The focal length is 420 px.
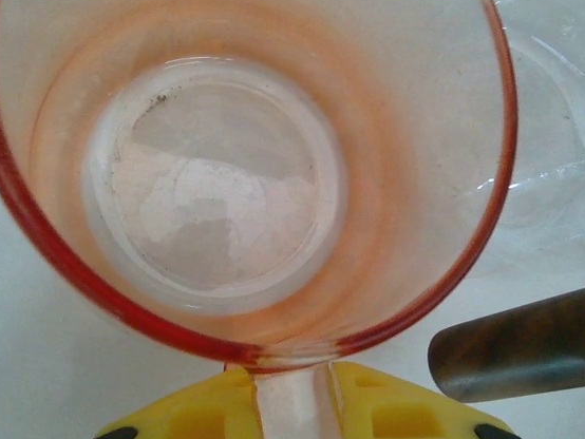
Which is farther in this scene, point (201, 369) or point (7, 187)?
point (201, 369)

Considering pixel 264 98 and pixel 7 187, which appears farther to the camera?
pixel 264 98

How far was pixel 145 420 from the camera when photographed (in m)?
0.07

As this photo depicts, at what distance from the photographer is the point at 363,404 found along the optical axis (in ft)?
0.23

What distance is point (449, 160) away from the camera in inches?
4.26

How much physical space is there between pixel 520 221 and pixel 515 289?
0.096 ft

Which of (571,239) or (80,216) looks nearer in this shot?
(80,216)

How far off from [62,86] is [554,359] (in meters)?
0.14

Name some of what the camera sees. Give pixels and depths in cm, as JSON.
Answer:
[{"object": "red-rimmed cup", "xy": [238, 166], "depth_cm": 13.5}]

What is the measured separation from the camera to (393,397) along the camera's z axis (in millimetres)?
72

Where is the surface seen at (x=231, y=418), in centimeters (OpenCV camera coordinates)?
(-1.0, 3.3, 6.8)

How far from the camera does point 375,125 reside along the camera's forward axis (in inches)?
5.13

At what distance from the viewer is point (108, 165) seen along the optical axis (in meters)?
0.12

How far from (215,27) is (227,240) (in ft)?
0.21

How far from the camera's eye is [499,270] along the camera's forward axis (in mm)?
169

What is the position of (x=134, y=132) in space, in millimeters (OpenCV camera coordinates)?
(-48, -26, 127)

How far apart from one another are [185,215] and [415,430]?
8.9cm

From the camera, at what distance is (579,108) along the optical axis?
191mm
